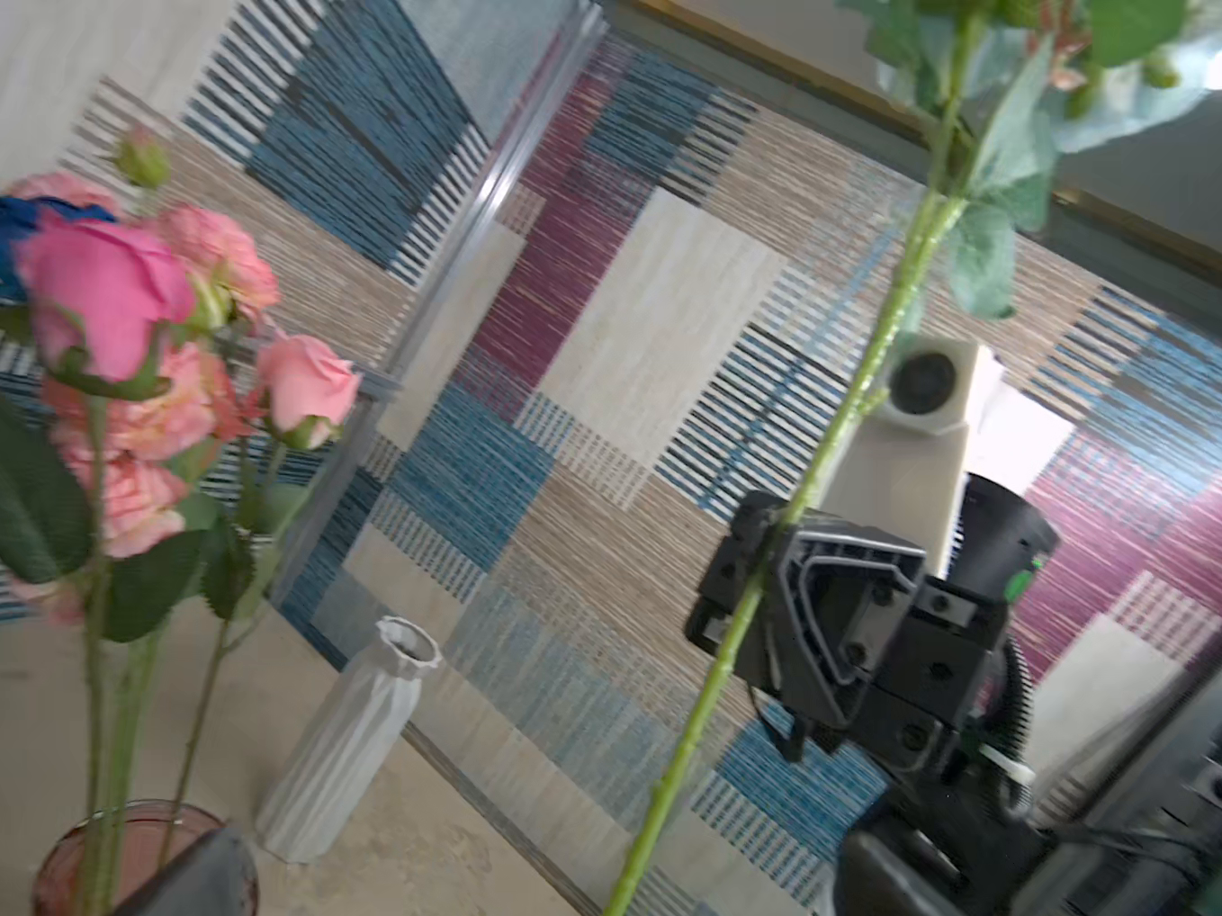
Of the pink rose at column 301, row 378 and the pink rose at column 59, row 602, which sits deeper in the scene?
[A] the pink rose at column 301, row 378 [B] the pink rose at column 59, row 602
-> A
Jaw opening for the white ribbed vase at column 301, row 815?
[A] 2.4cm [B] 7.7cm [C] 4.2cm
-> B
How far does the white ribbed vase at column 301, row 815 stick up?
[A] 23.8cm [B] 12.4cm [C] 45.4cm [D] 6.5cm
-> A
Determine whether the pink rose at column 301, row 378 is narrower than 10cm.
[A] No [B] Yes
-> B
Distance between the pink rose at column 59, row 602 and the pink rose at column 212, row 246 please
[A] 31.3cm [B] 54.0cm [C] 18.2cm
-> C
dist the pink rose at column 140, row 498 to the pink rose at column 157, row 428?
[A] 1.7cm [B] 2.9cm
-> B
